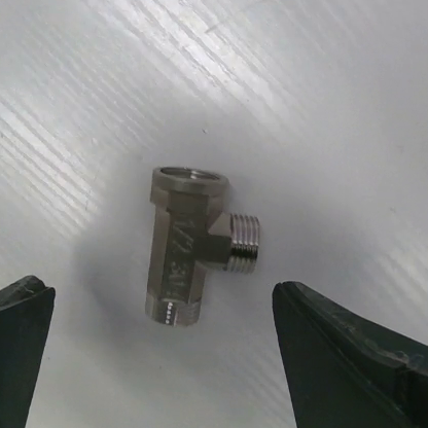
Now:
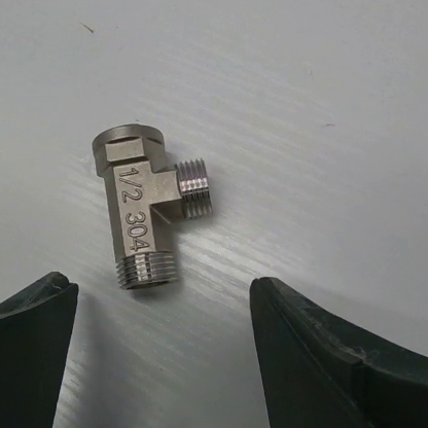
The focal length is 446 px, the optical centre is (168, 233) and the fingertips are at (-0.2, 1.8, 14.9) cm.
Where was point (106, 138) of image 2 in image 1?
[169, 185]
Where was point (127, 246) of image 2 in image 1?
[164, 293]
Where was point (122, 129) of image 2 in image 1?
[188, 183]
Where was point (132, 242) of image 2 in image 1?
[169, 290]
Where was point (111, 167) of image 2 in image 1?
[167, 213]
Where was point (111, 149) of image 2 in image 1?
[172, 198]
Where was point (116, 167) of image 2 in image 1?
[172, 215]
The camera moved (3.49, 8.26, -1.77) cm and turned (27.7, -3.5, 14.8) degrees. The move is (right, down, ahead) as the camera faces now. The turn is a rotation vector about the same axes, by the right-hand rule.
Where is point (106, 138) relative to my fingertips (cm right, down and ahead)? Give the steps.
Match in image 1: (169, 185)
Lens distortion: small
Without the rotation = (169, 185) rotated by (-27.7, 3.5, -14.8) degrees = (214, 404)
Shift in y = 404 - 138 = 266 px
Pixels from centre = 404 - 233 = 171 px
Depth = (focal length * move down - pixels from centre * move ahead) / shift = (446 * 8.26 - 171 * (-1.77)) / 266 = (3683.96 - (-302.67)) / 266 = 3986.63 / 266 = 15.0 cm
Right of the camera = (x - centre x) * depth / focal length = (106 - 168) * 15.0 / 446 = -2.1 cm
Down from the camera = (y - centre y) * depth / focal length = (138 - 233) * 15.0 / 446 = -3.2 cm
Offset = (right, down, depth) - fingertips = (-2.1, -3.2, 15.0) - (-0.2, 1.8, 14.9) = (-1.9, -5.0, 0.1) cm
Would closing now pinch that exact spot? no
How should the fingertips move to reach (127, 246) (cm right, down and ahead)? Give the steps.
Match in image 1: (164, 293)
Lens distortion: small
Without the rotation = (164, 293) rotated by (-27.7, 3.5, -14.8) degrees = (245, 542)
Shift in y = 542 - 246 = 296 px
Pixels from centre = 542 - 233 = 309 px
Depth = (focal length * move down - pixels from centre * move ahead) / shift = (446 * 8.26 - 309 * (-1.77)) / 296 = (3683.96 - (-546.93)) / 296 = 4230.89 / 296 = 14.3 cm
Right of the camera = (x - centre x) * depth / focal length = (127 - 168) * 14.3 / 446 = -1.3 cm
Down from the camera = (y - centre y) * depth / focal length = (246 - 233) * 14.3 / 446 = 0.4 cm
Offset = (right, down, depth) - fingertips = (-1.3, 0.4, 14.3) - (-0.2, 1.8, 14.9) = (-1.1, -1.4, -0.6) cm
Would closing now pinch that exact spot? maybe
